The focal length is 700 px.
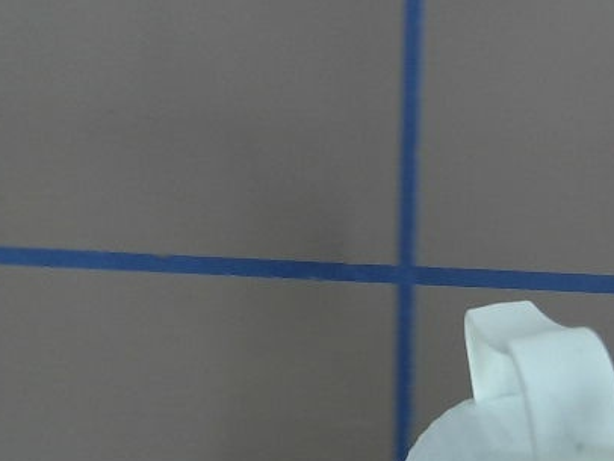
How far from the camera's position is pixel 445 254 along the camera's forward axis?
1.208ft

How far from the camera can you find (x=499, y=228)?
367 mm

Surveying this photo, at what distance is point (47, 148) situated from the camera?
39.2 centimetres

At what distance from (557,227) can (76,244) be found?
25.6 centimetres

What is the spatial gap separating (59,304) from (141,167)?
8.5cm

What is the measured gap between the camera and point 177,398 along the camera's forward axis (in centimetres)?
37.6

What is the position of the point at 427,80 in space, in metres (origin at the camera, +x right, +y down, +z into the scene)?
(0.064, -0.080, 0.376)

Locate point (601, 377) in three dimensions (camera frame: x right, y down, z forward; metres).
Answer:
(0.070, 0.035, 0.162)

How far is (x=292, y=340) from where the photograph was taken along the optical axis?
0.37 meters

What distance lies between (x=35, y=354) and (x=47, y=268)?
0.05 metres

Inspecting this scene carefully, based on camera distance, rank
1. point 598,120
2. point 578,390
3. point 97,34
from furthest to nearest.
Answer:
point 97,34 → point 598,120 → point 578,390

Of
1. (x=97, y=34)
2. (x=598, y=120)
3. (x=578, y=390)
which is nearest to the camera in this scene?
(x=578, y=390)

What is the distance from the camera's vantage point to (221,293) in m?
0.38

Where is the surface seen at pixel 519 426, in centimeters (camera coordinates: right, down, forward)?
(5.3, 5.0, 17.1)

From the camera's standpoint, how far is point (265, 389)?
0.37m

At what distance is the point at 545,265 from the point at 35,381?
10.92 inches

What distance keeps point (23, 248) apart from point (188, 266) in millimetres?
89

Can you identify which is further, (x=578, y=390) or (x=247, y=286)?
(x=247, y=286)

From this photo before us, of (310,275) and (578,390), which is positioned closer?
(578,390)

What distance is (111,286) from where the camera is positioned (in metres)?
0.38

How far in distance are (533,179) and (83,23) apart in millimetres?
254

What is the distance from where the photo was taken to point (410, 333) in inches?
14.42
